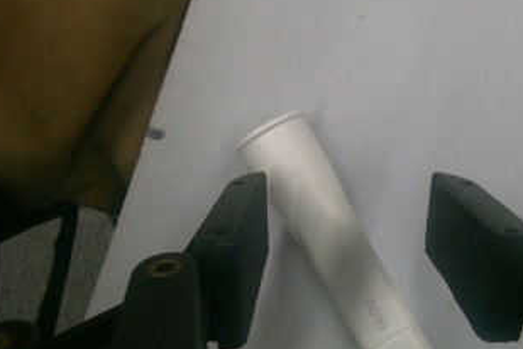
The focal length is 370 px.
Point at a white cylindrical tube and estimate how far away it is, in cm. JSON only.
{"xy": [281, 149], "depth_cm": 11.1}
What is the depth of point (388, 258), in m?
0.134
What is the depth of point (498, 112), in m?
0.135
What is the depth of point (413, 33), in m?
0.136
